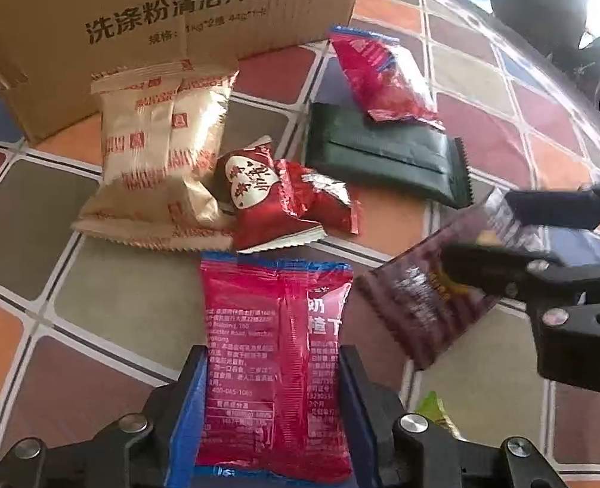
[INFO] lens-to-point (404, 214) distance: 16.9 cm
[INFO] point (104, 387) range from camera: 11.4 cm
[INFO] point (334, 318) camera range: 12.1 cm
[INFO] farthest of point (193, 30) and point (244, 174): point (193, 30)
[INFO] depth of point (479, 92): 23.7 cm
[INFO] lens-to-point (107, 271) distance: 13.6 cm
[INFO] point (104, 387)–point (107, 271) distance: 4.8 cm
